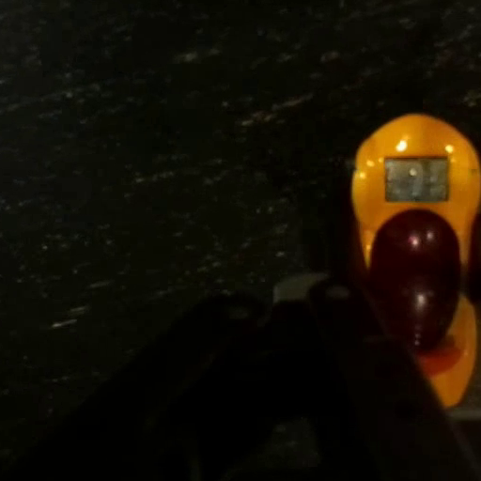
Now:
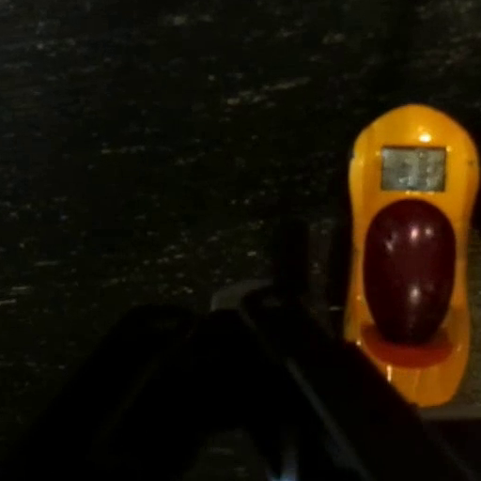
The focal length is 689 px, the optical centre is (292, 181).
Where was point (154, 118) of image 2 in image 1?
[179, 146]
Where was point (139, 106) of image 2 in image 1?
[164, 137]
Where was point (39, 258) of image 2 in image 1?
[92, 281]
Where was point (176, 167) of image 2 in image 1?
[203, 187]
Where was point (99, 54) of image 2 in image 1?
[122, 96]
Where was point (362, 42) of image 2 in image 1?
[356, 57]
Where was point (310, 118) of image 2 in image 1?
[318, 130]
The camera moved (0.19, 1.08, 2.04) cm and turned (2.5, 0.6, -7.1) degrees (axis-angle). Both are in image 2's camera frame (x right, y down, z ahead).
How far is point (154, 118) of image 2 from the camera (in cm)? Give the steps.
In image 1: (179, 146)
Lens distortion: small
Without the rotation = (179, 146) rotated by (-2.5, -0.6, 7.1) degrees = (175, 162)
Disparity in y = 162 − 118 = 44 px
Pixels from centre = 162 − 181 = -19 px
Depth = (focal length × move down − pixels from centre × move ahead) / disparity = (689 × 1.08 − (-19) × 2.04) / 44 = (744.12 − (-38.76)) / 44 = 782.88 / 44 = 17.8 cm
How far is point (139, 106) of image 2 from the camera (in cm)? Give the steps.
In image 1: (164, 137)
Lens distortion: small
Without the rotation = (164, 137) rotated by (-2.5, -0.6, 7.1) degrees = (161, 151)
Disparity in y = 151 − 106 = 45 px
Pixels from centre = 151 − 181 = -30 px
Depth = (focal length × move down − pixels from centre × move ahead) / disparity = (689 × 1.08 − (-30) × 2.04) / 45 = (744.12 − (-61.2)) / 45 = 805.32 / 45 = 17.9 cm
